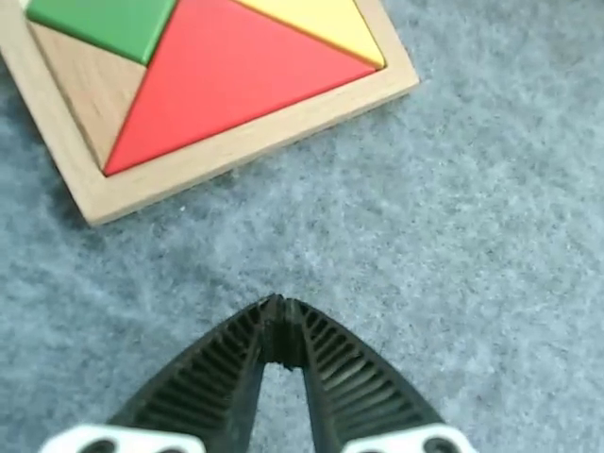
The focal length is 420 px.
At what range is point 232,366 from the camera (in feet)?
0.31

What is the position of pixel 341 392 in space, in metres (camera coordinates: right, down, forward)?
(0.006, 0.034, 0.087)

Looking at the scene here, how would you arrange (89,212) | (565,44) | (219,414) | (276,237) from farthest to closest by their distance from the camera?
(565,44), (276,237), (89,212), (219,414)

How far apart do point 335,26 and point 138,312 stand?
0.11m

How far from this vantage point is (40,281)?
4.75 inches

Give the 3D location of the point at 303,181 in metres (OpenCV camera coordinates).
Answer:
(-0.003, -0.016, 0.147)

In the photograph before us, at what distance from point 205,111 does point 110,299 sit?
0.06 m

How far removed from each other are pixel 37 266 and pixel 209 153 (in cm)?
5.8

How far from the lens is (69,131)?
0.12m

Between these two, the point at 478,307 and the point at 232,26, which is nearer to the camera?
the point at 232,26

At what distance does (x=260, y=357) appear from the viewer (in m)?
0.10

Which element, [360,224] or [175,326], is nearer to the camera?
[175,326]

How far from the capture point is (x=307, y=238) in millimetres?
144

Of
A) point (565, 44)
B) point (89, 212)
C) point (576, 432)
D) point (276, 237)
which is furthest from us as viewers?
point (565, 44)

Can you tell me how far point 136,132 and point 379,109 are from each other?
3.36 inches

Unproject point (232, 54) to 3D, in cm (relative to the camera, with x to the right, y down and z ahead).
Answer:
(-2.6, -5.5, 13.5)

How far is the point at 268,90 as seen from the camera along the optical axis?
13.7 cm

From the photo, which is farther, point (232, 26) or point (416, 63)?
point (416, 63)

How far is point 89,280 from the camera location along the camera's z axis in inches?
4.89

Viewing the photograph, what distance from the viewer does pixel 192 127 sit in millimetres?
129

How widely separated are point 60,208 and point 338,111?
0.09 meters

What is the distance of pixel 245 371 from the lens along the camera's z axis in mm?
93

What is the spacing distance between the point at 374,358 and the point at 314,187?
0.224 feet
